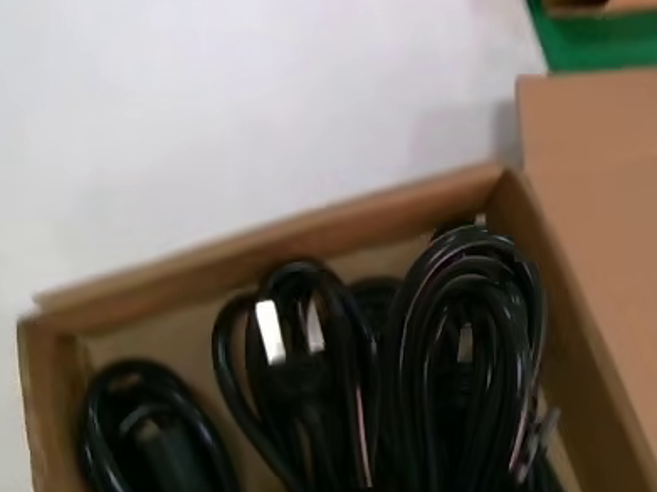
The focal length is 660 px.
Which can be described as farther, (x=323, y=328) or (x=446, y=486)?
(x=323, y=328)

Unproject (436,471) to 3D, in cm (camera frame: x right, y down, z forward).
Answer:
(2.3, 4.8, 13.9)

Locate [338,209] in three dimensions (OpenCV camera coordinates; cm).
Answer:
(0.4, -1.4, 24.9)

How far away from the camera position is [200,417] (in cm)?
25.4

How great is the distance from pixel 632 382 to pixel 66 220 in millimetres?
248

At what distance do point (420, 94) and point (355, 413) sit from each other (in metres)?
0.17

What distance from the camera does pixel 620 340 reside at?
10.68 inches

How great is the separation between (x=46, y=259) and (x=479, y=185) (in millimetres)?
180

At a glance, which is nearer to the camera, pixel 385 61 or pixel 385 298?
pixel 385 298

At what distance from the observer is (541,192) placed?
27.5 centimetres

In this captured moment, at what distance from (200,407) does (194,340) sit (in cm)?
3.0

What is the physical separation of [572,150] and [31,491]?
0.860ft

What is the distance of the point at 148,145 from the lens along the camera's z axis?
30.1 cm

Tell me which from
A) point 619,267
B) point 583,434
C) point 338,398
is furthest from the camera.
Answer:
point 619,267

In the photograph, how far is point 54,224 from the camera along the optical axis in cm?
28.8

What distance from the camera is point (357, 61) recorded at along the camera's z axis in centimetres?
32.3

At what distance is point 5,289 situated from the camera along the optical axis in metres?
0.28

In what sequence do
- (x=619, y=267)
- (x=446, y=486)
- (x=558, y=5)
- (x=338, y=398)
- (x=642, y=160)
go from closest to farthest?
(x=446, y=486), (x=338, y=398), (x=619, y=267), (x=642, y=160), (x=558, y=5)

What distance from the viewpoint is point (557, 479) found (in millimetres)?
262

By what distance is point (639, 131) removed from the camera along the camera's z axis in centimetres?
30.7

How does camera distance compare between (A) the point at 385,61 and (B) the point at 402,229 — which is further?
(A) the point at 385,61

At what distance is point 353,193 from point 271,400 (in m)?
0.10

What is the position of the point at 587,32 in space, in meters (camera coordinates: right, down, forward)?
(0.142, -0.118, 0.347)
